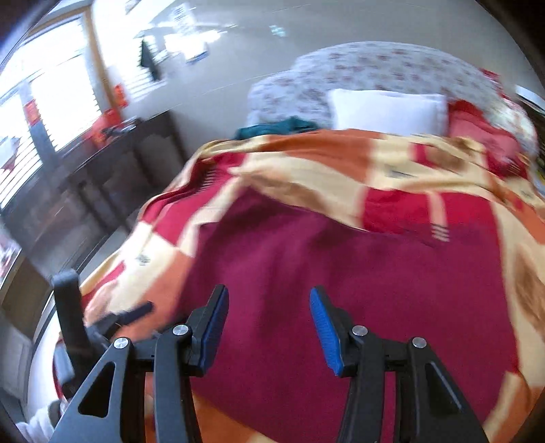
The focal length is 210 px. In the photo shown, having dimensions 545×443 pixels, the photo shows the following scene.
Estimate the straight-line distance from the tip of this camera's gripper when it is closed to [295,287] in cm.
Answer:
7.6

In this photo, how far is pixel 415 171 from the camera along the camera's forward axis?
29.5cm

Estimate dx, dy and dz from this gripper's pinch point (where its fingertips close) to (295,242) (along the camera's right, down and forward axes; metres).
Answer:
(0.028, -0.028, 0.092)

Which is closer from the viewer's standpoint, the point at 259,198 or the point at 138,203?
the point at 259,198

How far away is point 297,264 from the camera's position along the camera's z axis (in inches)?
8.22

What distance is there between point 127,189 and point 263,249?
7.734 ft

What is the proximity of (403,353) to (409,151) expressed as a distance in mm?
381

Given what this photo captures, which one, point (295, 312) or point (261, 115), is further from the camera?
point (261, 115)

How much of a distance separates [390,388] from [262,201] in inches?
9.21

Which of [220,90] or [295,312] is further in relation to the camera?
[220,90]

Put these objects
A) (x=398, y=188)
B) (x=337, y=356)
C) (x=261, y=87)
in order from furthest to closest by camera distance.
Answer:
(x=261, y=87) > (x=398, y=188) > (x=337, y=356)

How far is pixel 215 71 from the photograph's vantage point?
1006 millimetres

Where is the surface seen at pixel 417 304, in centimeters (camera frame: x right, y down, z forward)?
(14.1, 6.5, 15.3)

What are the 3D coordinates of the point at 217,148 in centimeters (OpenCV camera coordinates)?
(-13.0, -22.1, 49.1)

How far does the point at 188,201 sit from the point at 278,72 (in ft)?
3.23

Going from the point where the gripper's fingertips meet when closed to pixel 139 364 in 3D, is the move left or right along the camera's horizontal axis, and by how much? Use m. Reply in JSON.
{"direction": "left", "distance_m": 0.052}

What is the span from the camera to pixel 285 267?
20.9 centimetres

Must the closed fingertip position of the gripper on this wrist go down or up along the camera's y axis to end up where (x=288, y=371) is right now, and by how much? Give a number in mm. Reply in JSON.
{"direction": "down", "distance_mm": 88}

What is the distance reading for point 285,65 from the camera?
33.19 inches

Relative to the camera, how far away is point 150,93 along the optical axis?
1.29 metres

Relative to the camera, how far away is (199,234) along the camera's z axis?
0.26 m

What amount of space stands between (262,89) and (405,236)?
83.0 centimetres

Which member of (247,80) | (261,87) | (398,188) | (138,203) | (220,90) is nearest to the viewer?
(398,188)

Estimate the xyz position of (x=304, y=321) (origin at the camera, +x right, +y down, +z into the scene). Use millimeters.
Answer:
(34, 80, 182)

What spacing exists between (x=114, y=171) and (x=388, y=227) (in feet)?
5.21

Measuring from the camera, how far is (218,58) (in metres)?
0.93

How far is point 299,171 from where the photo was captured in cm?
35.5
